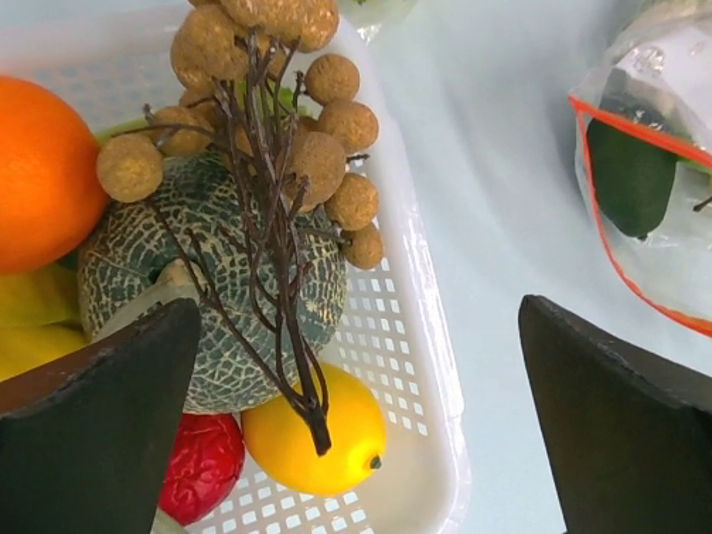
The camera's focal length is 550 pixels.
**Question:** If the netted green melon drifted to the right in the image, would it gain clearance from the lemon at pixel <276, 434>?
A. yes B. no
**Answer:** B

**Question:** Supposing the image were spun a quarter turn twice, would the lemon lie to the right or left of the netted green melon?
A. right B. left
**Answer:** B

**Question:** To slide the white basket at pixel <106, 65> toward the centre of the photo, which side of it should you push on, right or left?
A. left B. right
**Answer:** A

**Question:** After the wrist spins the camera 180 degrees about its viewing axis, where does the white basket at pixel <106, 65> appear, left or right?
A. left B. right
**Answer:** B

